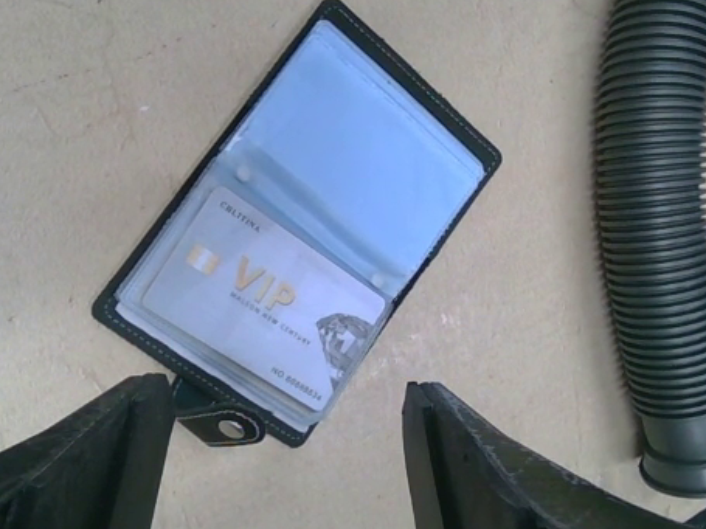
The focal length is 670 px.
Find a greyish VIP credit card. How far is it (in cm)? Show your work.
Position in the image: (249, 289)
Endpoints: (178, 243), (355, 361)
Size in the image = √((355 - 178)² + (361 - 243)²) = 213 px
True size ≈ 8.7 cm
Distance = focal length · true size / size in the image = 670 · 8.7 / 213 = 27.4 cm
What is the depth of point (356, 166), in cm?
27.7
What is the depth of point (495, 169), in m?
0.301
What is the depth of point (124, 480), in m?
0.112
